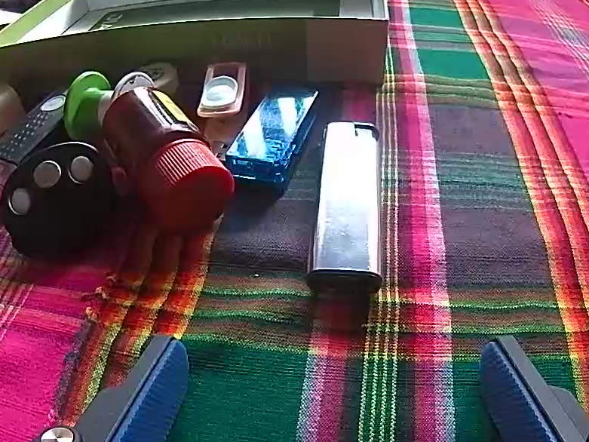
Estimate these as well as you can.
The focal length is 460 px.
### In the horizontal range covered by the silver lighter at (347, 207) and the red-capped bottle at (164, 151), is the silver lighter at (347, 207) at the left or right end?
Right

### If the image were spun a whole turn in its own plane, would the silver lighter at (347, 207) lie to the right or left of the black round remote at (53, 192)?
Right

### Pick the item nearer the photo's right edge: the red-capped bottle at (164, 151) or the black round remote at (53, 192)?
The red-capped bottle

